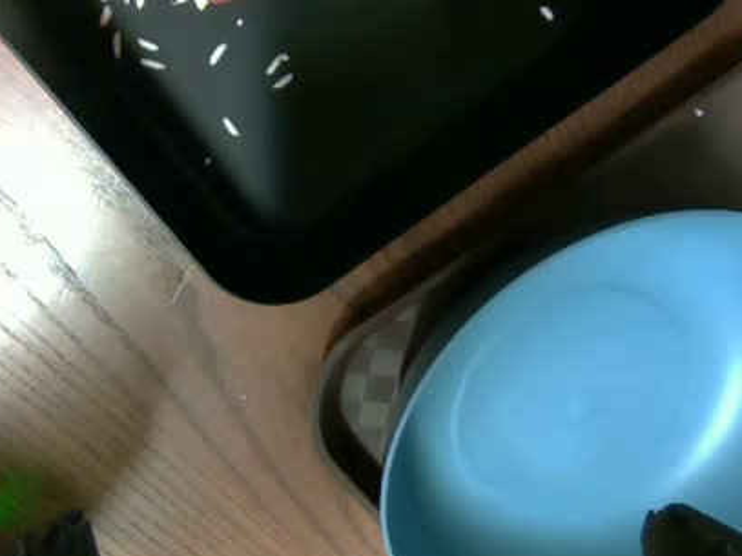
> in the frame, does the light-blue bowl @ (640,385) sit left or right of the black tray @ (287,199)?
right
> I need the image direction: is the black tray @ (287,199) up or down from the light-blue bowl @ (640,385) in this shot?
up
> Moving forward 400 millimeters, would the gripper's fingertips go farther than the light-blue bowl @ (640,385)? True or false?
true
